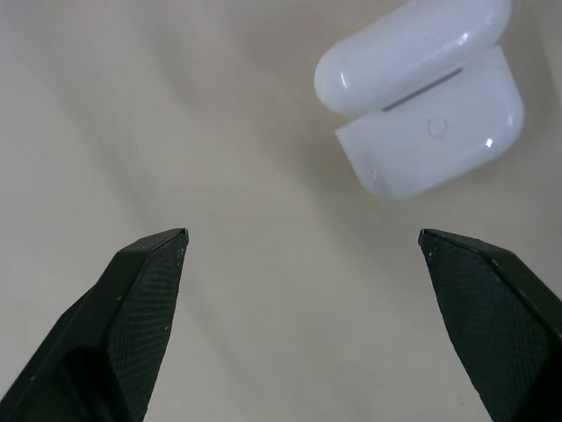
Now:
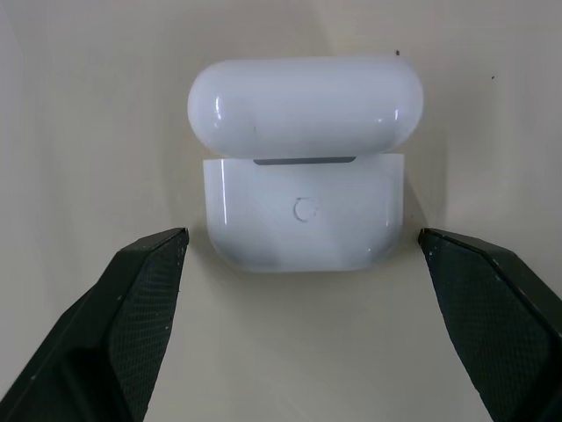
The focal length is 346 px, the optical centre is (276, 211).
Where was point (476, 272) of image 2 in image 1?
on the gripper
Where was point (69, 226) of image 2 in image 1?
[230, 225]
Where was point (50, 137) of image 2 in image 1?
[195, 158]
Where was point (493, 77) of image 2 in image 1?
out of view
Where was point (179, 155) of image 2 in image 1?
[306, 139]
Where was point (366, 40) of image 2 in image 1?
out of view
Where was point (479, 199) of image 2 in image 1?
out of view
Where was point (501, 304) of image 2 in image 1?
on the gripper
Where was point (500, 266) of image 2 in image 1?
on the gripper
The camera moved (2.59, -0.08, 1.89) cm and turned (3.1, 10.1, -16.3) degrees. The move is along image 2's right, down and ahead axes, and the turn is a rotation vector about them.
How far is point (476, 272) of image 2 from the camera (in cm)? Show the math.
In image 1: it moves with the camera, so can't triangulate
Estimated depth ≈ 7.4 cm
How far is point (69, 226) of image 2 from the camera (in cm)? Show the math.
In image 1: (230, 225)
Lens distortion: small
Without the rotation = (230, 225) rotated by (-3.1, -10.1, 16.3) degrees = (161, 222)
Shift in x = 161 - 69 = 92 px
Pixels from centre = 161 - 276 = -115 px
Depth = (focal length * move right - pixels from centre * move ahead) / shift = (346 * 2.59 - (-115) * 1.89) / 92 = (896.14 - (-217.35)) / 92 = 1113.49 / 92 = 12.1 cm
